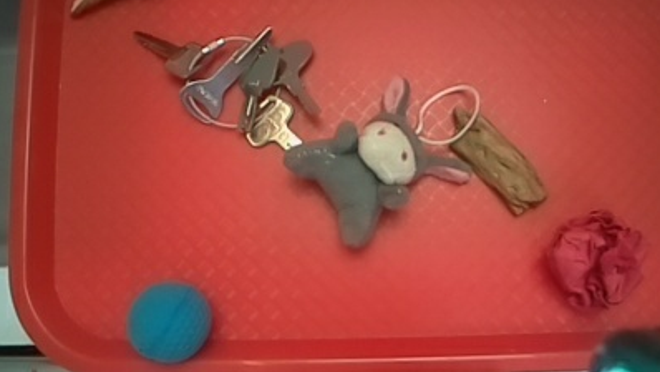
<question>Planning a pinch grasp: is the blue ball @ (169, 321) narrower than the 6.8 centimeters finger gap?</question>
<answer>yep</answer>
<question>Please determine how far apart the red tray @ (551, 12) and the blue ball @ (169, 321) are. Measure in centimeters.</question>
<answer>27.0</answer>
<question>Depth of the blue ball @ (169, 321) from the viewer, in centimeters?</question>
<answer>27.4</answer>
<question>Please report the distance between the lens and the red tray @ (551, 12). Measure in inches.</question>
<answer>12.4</answer>
